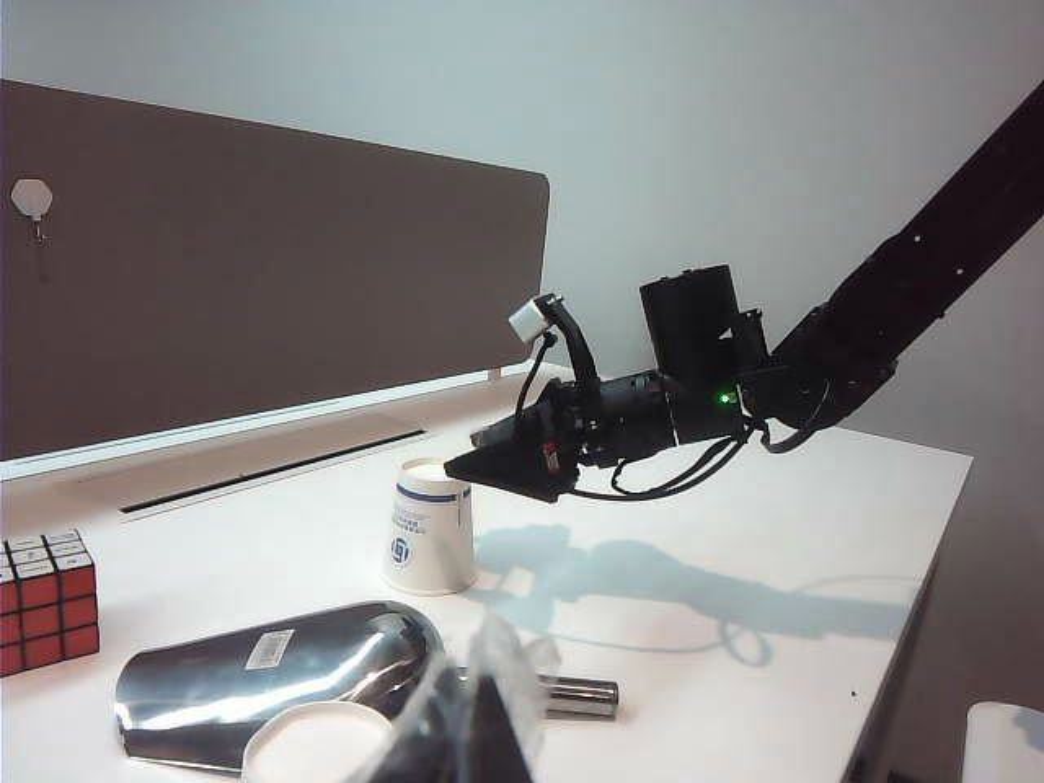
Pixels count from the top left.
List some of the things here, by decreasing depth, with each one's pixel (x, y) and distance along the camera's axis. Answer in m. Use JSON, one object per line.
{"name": "white paper cup", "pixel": [429, 542], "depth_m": 0.536}
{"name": "red Rubik's cube", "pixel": [48, 583], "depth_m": 0.416}
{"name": "silver metal scoop", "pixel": [198, 703], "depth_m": 0.371}
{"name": "white paper cup", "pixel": [318, 741], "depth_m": 0.253}

